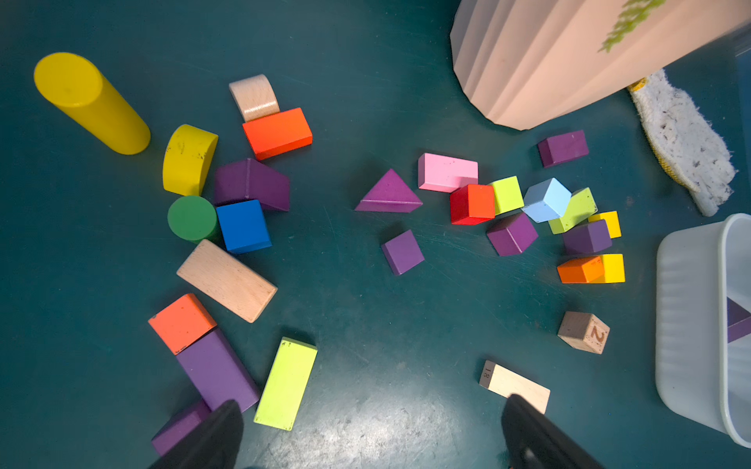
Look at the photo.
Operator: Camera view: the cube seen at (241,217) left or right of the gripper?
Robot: Left!
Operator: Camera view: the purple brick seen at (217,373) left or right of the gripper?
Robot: Left!
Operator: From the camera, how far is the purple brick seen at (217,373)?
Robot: It's about 19.1 cm away.
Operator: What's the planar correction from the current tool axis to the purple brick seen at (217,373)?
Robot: Shift 11.1 cm left and 7.0 cm down.
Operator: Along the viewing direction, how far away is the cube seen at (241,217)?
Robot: About 18.9 cm from the camera.
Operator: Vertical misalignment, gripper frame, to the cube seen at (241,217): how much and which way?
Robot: Should be 2.5 cm up.
